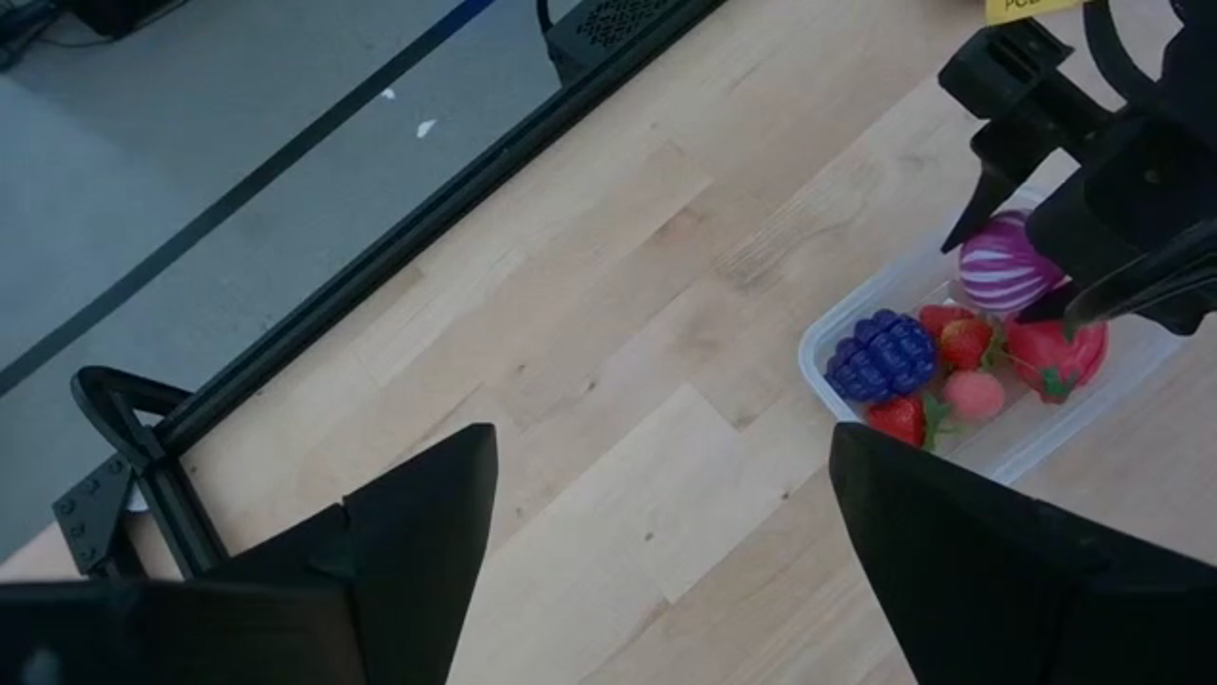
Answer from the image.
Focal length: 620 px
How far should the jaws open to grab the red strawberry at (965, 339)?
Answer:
24 millimetres
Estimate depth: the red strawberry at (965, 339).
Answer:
332 millimetres
